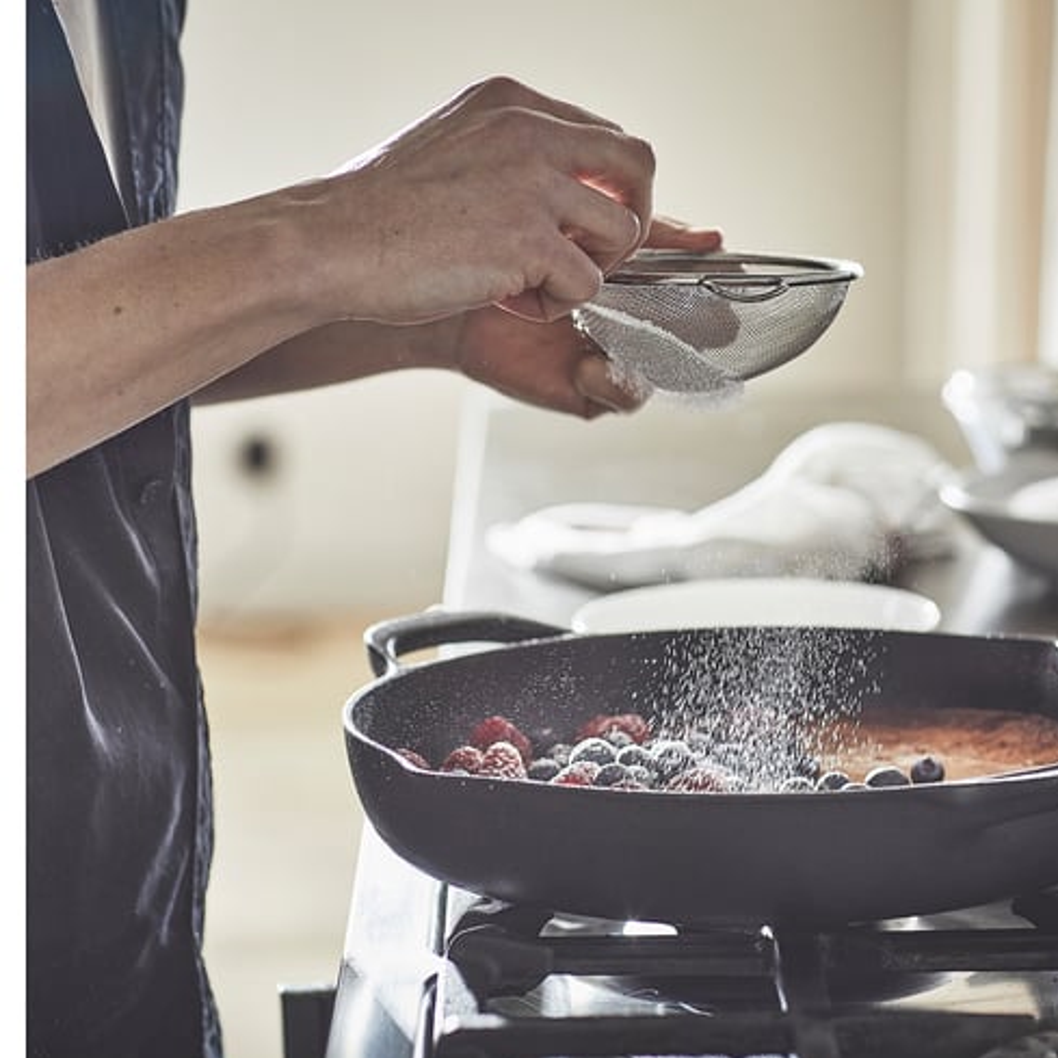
Operator: Please give distance of the white plate at (756, 604) from the white kitchen towel at (760, 522).
A: 5.0 inches
B: 7.5 inches
C: 11.3 inches
D: 3.3 inches
Robot: A
Operator: Could you estimate how far the cast iron skillet is from the camera?
A: 82.4 inches
B: 37.6 inches
Robot: B
Operator: Q: distance between the berry pile at (652, 762) and the cast iron skillet at (747, 831)?
A: 6.8 inches
B: 3.8 inches
C: 12.2 inches
Robot: B
Operator: Between the white plate at (756, 604) and the berry pile, which is further from where the shot was taken?
A: the white plate
B: the berry pile
Robot: A
Operator: How far is the white kitchen towel from me, looking through this camera?
A: 31.0 inches
B: 59.9 inches
Robot: B
Operator: Distance from the spot at (107, 27) to the spot at (901, 671)?
A: 74.2 inches
B: 16.5 inches
C: 35.0 inches
D: 157.3 inches
Robot: B
Operator: Find which of the spot at (924, 881) and the spot at (479, 358) lies farther from the camera.
A: the spot at (479, 358)
B: the spot at (924, 881)
Robot: A
Operator: Give the depth of the spot at (107, 27) relative to the camera.
A: 87.0 inches
B: 25.2 inches
C: 161.5 inches
D: 46.8 inches
Robot: D
